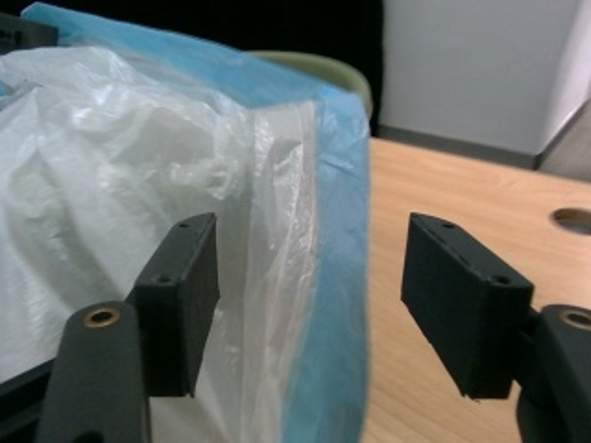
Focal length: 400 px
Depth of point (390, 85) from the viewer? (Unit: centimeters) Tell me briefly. I'd say 193 centimetres.
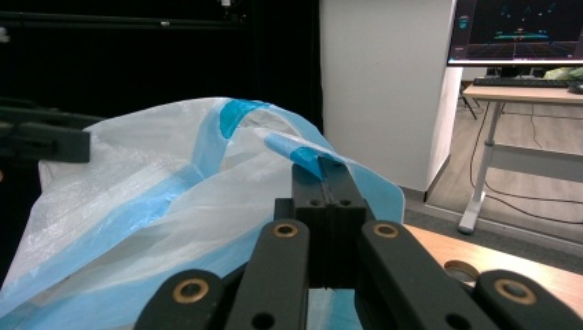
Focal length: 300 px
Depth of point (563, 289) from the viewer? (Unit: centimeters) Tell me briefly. I'd say 42 centimetres.
